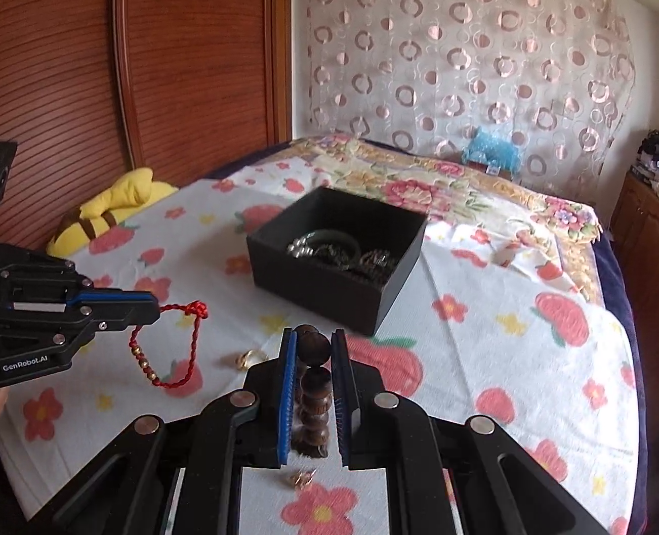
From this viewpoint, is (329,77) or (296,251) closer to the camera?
(296,251)

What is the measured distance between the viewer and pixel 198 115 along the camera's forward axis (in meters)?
0.955

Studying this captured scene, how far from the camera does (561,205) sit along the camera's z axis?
3.436 feet

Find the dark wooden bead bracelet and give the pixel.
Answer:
[312,389]

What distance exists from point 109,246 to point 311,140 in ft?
3.932

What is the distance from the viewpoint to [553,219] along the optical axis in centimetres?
99.5

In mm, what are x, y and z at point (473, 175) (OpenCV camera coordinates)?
(638, -400, 1229)

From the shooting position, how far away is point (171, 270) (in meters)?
0.311

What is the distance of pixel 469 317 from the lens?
0.269m

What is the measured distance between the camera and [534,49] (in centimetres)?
120.8

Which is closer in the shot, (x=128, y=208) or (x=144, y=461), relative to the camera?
(x=144, y=461)

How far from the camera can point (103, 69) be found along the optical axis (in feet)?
1.905

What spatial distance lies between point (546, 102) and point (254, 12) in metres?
1.695

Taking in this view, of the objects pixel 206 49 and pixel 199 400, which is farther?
pixel 206 49

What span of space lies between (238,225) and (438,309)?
0.851 ft

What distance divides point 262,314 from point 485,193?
45.26 inches

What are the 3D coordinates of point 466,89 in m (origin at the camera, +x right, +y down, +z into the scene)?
(0.882, -1.111, 1.597)

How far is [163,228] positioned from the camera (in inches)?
14.94
